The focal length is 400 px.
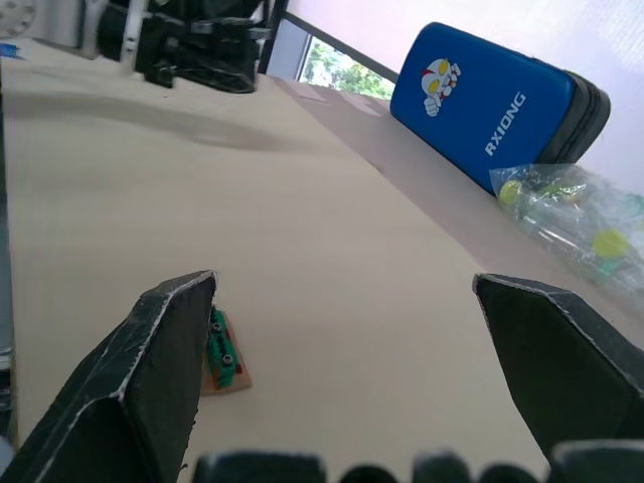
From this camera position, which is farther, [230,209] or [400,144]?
[400,144]

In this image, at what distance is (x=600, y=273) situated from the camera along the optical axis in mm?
457

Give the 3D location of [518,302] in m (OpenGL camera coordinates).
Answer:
(0.042, -0.013, -0.085)

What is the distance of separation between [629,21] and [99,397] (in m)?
1.032

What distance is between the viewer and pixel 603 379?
63mm

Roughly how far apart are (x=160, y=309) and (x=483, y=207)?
21.34 inches

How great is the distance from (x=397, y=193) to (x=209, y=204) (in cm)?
24.4

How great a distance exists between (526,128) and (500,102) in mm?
65

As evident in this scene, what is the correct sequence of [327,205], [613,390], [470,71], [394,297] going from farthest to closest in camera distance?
[470,71]
[327,205]
[394,297]
[613,390]

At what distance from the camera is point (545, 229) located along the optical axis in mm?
508

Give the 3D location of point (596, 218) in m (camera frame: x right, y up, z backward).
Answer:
(0.335, 0.026, -0.482)

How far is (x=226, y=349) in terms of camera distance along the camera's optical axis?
0.205m

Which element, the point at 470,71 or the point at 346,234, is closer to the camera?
the point at 346,234

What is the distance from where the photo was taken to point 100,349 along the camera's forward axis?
65 mm

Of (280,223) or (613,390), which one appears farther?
(280,223)

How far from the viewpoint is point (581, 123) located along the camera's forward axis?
0.540 meters

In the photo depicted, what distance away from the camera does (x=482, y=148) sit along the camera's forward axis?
0.620 metres

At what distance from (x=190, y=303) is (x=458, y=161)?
0.639 m

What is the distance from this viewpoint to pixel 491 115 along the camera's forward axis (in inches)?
24.01

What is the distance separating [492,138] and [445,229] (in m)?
0.249

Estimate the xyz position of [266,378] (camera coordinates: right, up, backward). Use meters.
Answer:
(-0.031, -0.074, -0.211)

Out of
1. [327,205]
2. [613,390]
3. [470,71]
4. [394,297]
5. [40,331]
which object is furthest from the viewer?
[470,71]

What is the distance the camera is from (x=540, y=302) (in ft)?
0.252
